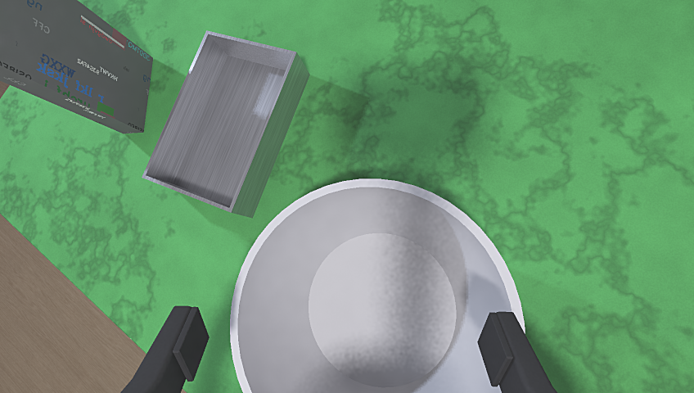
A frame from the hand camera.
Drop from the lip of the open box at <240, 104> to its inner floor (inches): 1 inch
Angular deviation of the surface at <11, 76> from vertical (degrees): 0 degrees
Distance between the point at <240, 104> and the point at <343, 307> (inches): 6 inches
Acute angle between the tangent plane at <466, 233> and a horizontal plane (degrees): 80 degrees
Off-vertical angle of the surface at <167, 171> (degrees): 0 degrees
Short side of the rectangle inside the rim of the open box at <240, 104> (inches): 3 inches
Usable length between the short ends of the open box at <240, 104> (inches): 4 inches
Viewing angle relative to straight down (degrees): 16 degrees
